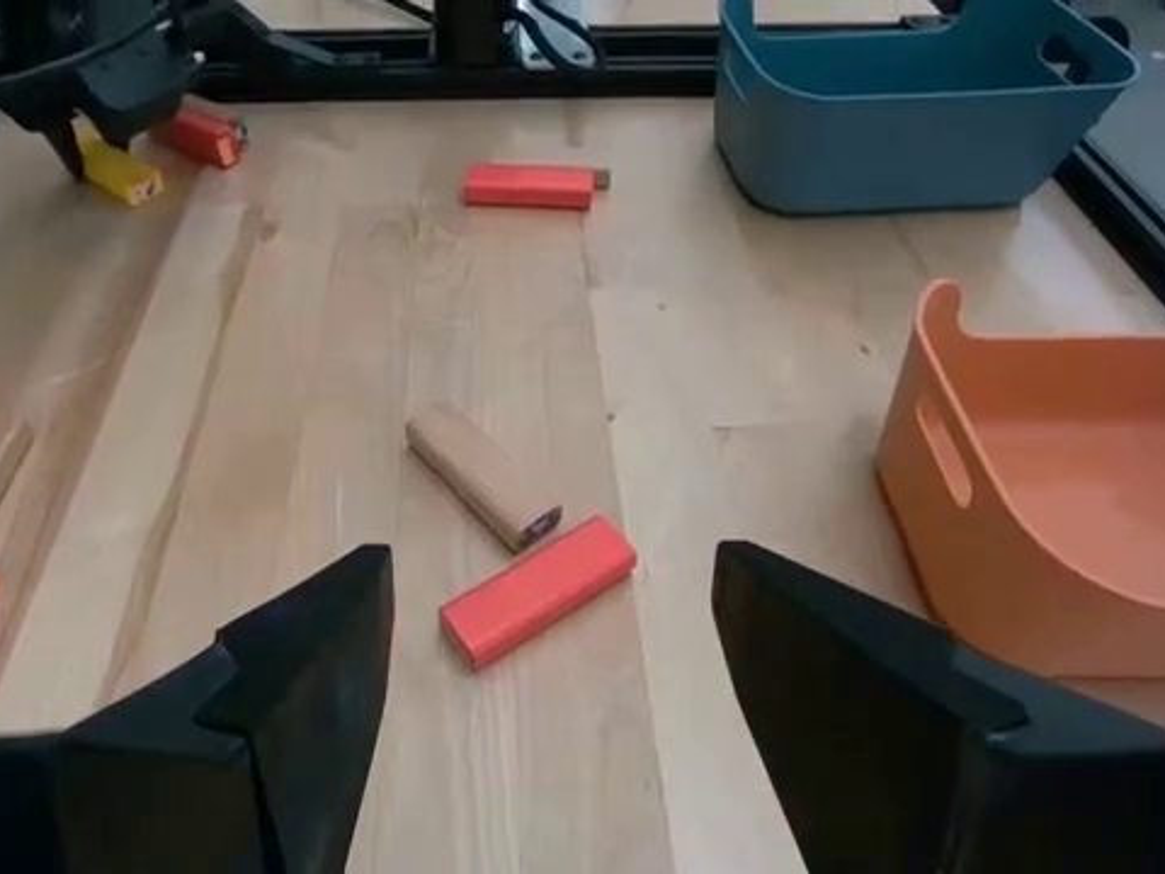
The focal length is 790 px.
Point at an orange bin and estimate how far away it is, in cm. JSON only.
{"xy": [1071, 440], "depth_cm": 34.1}
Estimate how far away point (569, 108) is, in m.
0.541
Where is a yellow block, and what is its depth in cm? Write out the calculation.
Pixel: (132, 180)
Endpoints: (81, 152), (157, 195)
Size in pixels = sqrt((157 - 81)^2 + (195 - 152)^2) = 87 px
Real size ≈ 5.6 cm
Distance from the camera = focal length * real size / size in pixels = 790 * 5.6 / 87 = 50.9 cm
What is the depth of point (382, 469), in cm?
34.0
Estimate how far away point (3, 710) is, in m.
0.272
